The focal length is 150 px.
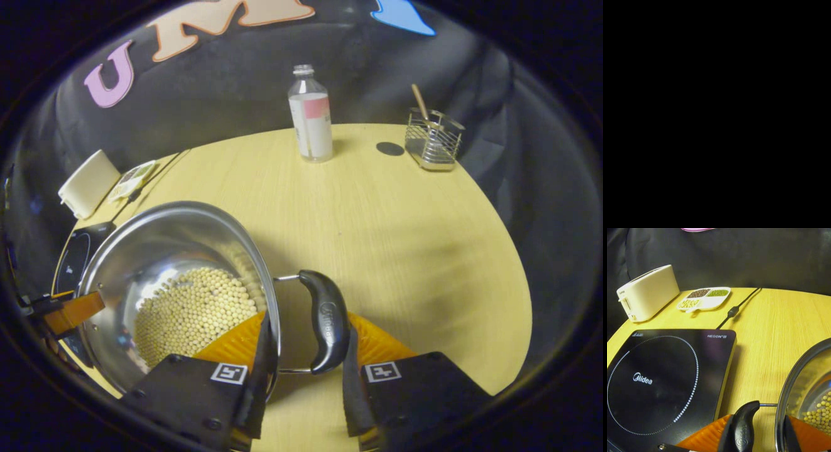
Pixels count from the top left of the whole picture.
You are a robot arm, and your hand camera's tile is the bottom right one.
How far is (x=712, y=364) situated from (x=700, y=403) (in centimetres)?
6.1

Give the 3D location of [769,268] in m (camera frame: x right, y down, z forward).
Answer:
(0.142, -0.271, 0.401)

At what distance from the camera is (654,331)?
28.0 cm

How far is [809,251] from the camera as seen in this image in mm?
298

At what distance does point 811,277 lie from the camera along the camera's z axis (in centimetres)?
36.2

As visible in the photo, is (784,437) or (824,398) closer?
(784,437)

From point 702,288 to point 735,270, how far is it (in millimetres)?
135

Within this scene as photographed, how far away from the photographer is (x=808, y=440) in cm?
6.3

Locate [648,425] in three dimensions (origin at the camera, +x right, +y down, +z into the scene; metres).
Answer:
(-0.100, 0.112, 0.138)

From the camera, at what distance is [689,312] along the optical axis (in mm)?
403

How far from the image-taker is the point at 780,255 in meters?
0.35

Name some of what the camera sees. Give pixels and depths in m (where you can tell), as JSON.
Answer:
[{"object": "induction cooktop", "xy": [660, 381], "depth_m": 0.184}, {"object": "cord", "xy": [737, 308]}, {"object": "table", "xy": [764, 326], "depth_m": 0.295}, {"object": "divided dish", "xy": [704, 298], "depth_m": 0.422}, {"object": "toaster", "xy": [648, 293], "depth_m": 0.388}]

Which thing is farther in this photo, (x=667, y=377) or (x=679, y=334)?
(x=679, y=334)

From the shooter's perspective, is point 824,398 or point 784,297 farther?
point 784,297

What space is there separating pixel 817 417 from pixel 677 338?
0.834 ft

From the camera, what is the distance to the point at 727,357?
191mm

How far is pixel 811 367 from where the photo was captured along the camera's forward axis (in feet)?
0.45

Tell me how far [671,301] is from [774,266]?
1.243ft
